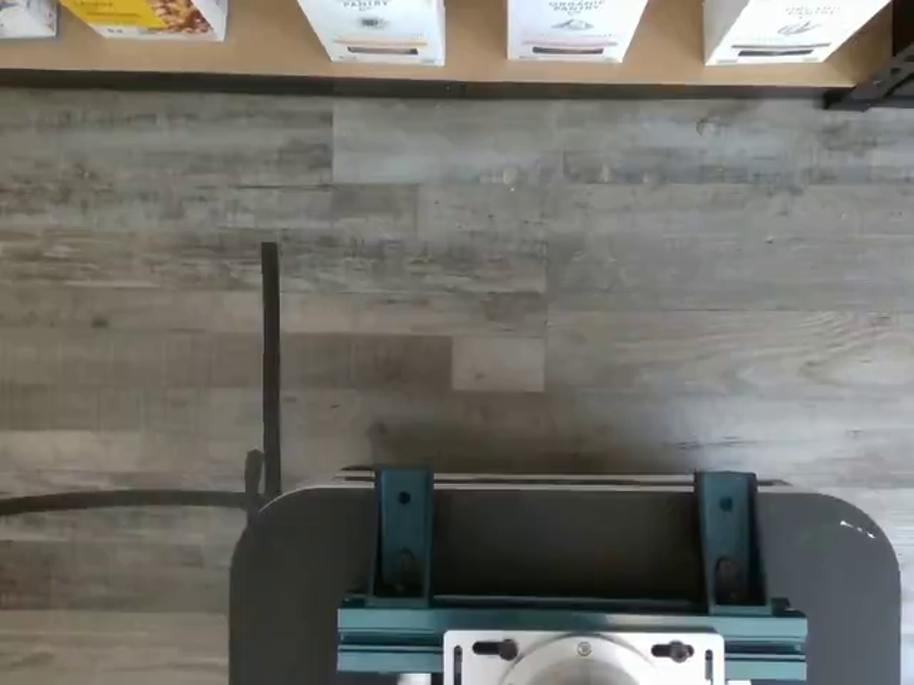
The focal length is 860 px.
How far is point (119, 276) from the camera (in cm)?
100.2
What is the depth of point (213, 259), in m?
0.997
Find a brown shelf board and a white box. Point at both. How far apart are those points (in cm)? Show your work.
Brown shelf board: at (272, 42), depth ≈ 91.9 cm
White box: at (389, 32), depth ≈ 81.9 cm
Gap across the image ≈ 13.6 cm
Depth gap = 91.9 - 81.9 = 10.0 cm
Total distance = sqrt(gap across the image^2 + depth gap^2) = sqrt(13.6^2 + 10.0^2) = 16.9 cm
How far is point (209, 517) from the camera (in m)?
0.999
